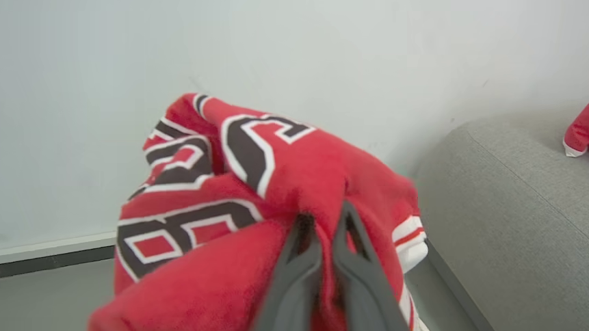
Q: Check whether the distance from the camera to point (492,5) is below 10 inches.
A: No
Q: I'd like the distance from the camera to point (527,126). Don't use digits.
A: Twenty-two inches
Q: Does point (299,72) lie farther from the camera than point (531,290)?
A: Yes
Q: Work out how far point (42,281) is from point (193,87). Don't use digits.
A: Twenty inches
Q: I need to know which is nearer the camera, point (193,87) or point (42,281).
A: Point (193,87)
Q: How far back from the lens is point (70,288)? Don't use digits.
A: Twenty-six inches
